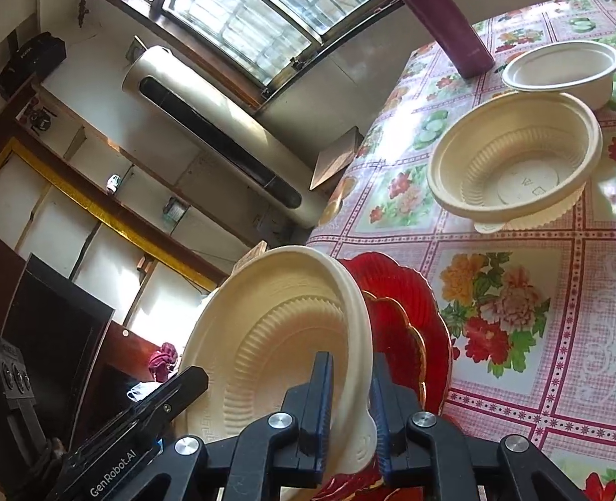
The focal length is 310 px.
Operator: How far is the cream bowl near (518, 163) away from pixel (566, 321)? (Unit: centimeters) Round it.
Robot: 15cm
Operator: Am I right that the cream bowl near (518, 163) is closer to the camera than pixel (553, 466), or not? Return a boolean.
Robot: False
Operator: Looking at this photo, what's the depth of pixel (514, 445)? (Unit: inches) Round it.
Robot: 2in
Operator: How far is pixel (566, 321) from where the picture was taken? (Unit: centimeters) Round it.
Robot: 12cm
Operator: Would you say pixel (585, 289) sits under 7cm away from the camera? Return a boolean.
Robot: False
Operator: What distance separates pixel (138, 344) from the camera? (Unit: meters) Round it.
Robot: 1.72m
